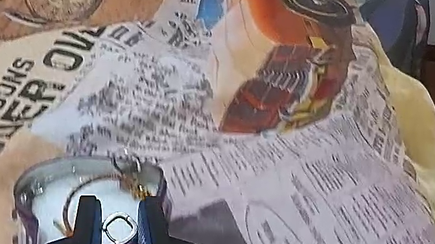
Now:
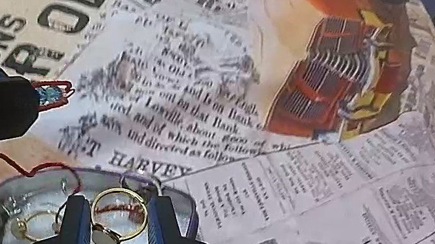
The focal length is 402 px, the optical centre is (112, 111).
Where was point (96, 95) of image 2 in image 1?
[91, 112]
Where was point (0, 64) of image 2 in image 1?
[17, 95]
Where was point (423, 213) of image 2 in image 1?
[343, 178]
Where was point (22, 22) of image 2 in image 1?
[31, 63]
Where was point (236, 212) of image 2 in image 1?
[196, 183]
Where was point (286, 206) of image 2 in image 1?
[232, 177]
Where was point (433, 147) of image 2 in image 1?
[361, 135]
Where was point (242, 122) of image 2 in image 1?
[201, 126]
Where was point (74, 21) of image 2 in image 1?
[71, 61]
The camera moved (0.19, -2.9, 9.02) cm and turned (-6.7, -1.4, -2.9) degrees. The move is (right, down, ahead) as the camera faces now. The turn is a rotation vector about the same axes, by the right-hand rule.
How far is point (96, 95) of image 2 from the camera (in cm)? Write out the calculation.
Match in image 1: (91, 112)
Lens distortion: small
With the camera's turn undone = (91, 112) rotated by (6.7, 1.4, 2.9) degrees = (102, 64)
Disparity in y = 64 - 95 = -31 px
Pixels from centre = 64 - 111 = -47 px
Depth = (focal length × move down - pixels from centre × move ahead) / disparity = (402 × (-2.9) - (-47) × 9.02) / (-31) = (-1165.8 - (-423.94)) / (-31) = -741.86 / (-31) = 23.9 cm
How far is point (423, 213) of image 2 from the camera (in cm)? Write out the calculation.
Match in image 1: (343, 178)
Lens distortion: too large to triangulate
Depth ≈ 17.1 cm
